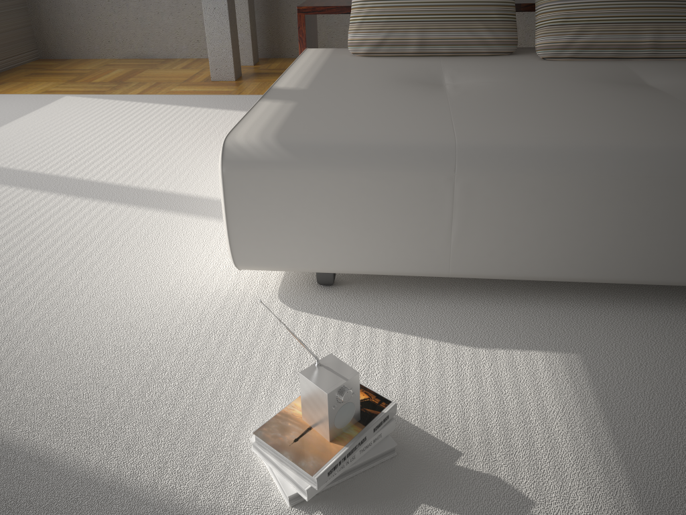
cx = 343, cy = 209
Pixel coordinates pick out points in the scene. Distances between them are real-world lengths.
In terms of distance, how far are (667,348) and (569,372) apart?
1.02ft

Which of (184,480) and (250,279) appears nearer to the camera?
(184,480)

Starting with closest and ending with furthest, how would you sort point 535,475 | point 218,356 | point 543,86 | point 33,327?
point 535,475
point 218,356
point 33,327
point 543,86

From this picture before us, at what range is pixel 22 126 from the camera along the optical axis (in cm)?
373

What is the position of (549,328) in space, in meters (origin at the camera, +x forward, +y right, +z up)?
(1.72, 0.60, -0.34)

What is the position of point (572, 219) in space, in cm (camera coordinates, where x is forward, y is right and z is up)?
(166, 64, -3)

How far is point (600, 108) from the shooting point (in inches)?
75.2

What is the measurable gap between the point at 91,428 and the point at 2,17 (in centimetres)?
510

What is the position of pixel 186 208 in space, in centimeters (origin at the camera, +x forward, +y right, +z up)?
(254, -67, 1)

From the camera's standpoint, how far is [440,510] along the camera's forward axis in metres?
1.19

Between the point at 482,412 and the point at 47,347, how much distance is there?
1.22 m

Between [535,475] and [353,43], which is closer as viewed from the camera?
[535,475]

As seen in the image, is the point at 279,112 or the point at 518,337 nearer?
the point at 518,337

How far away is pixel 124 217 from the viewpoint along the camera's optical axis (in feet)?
8.12

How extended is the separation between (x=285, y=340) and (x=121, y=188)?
1.45 m

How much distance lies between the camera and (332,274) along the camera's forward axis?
6.30 feet

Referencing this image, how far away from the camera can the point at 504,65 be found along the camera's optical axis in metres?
2.55

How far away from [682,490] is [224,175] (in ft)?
4.41

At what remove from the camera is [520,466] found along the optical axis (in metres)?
1.28

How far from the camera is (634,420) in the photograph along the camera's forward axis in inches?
54.8

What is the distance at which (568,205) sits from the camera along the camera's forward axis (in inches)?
64.8

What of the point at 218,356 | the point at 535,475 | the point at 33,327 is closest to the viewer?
the point at 535,475

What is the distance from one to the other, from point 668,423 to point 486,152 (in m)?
0.79
